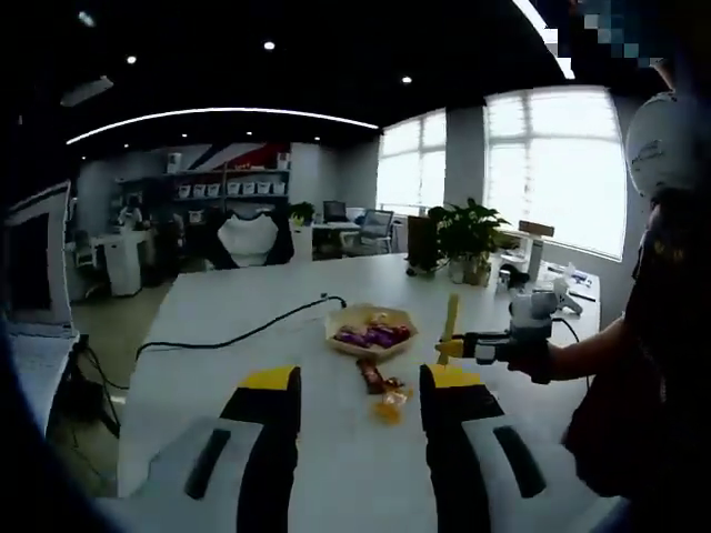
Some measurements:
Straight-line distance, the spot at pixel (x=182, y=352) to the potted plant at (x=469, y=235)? 1046 mm
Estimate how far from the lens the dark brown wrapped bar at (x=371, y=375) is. 368 mm
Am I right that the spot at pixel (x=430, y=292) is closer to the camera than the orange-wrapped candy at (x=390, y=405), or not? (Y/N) N
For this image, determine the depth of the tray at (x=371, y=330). 508 mm
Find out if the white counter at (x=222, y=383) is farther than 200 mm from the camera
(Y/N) Y
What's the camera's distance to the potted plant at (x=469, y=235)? 912 mm
